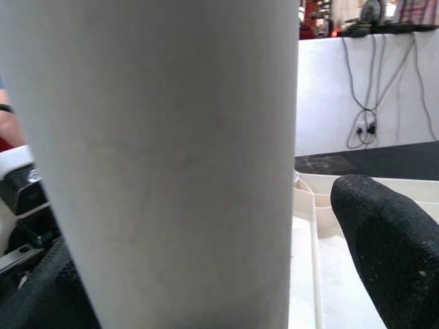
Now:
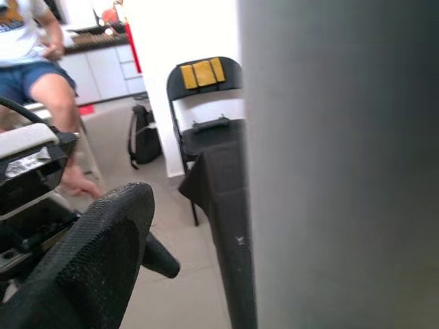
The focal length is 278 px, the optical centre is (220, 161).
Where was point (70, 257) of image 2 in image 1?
on the gripper
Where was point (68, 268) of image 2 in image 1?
on the gripper
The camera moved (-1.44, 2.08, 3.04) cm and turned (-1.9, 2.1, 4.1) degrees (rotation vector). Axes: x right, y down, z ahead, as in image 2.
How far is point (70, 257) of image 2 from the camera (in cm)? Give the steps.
Match in image 1: it moves with the camera, so can't triangulate
Depth by eye ≈ 6.2 cm
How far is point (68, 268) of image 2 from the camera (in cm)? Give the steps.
Match in image 1: it moves with the camera, so can't triangulate
Depth by eye ≈ 6.0 cm
